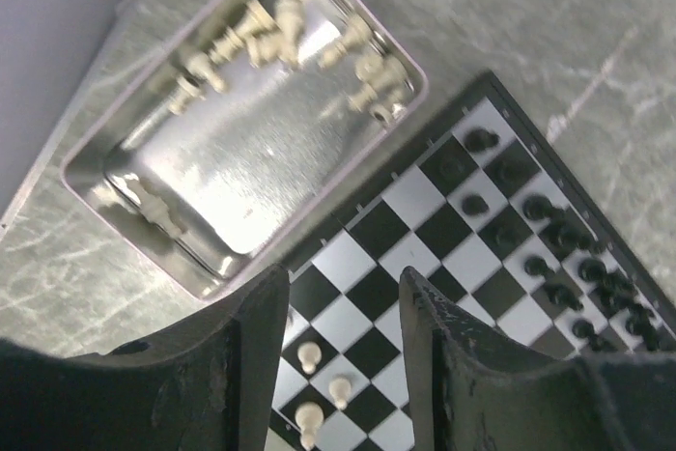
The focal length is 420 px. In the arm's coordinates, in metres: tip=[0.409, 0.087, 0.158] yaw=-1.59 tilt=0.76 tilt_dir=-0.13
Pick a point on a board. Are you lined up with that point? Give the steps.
Board: pixel (444, 216)
Where the gripper would land if lowered vertically: (331, 220)
Offset right in the image ≈ 0.077 m
Offset up in the image ≈ 0.003 m
Image right, in the arm's axes = (cos(yaw), sin(yaw)) = (cos(-1.59), sin(-1.59)) = (-0.019, -1.000)
Image up, in the arm's axes = (-sin(yaw), cos(yaw)) = (1.000, -0.019)
Move = offset right × image right + offset up × image up = 0.077 × (-0.019, -1.000) + 0.003 × (1.000, -0.019) = (0.002, -0.077) m
Target = tip + move = (0.409, 0.087) + (0.002, -0.077) = (0.411, 0.010) m
Length of the move = √(0.002² + (-0.077)²) = 0.077 m
Lined up (within 0.02 m)? 0.077 ≥ 0.02, so no
